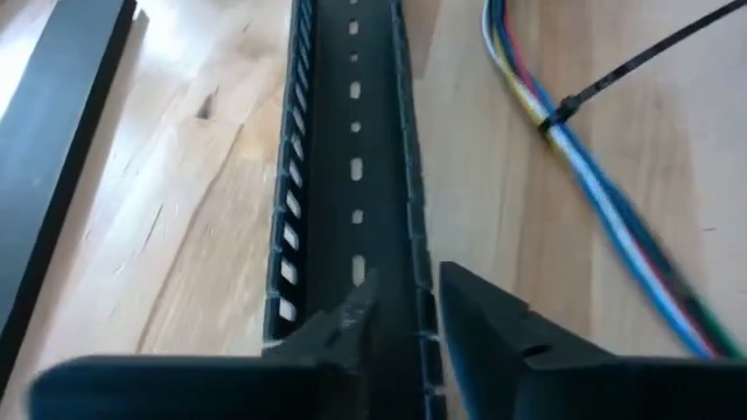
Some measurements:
am i left of the black strip at pixel x=50, y=121
Answer:
Nope.
Do the fingers need to come up or go down in the wrist cam's view to aim at the black strip at pixel x=50, y=121? Reply in plain English.
Answer:
To point straight at the black strip at pixel x=50, y=121, the robot's hand shifts in its camera picture up.
